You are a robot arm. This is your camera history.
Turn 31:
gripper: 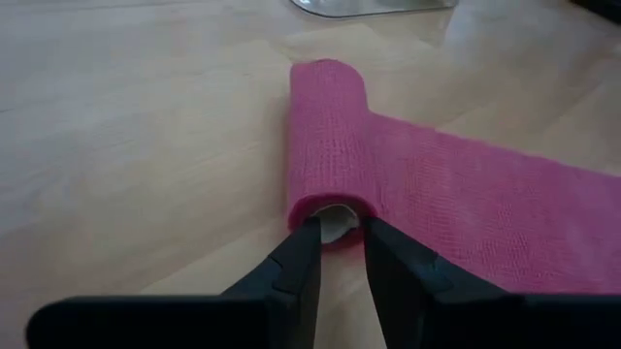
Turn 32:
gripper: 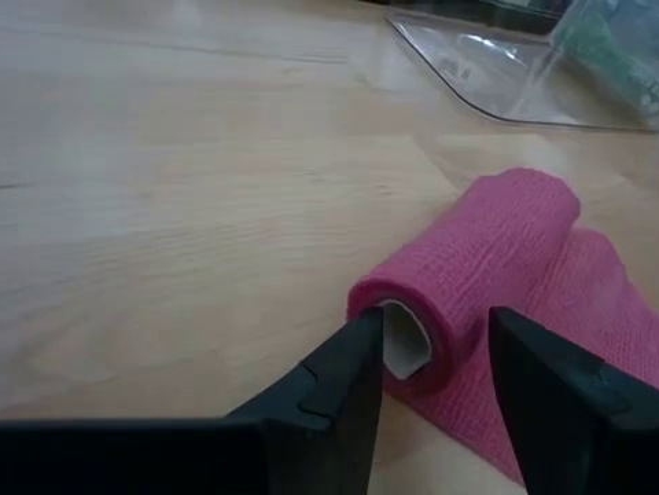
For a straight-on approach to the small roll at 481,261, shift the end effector 1.5 cm to the right and 0.9 cm up.
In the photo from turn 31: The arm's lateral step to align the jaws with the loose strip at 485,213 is 8.2 cm to the right.
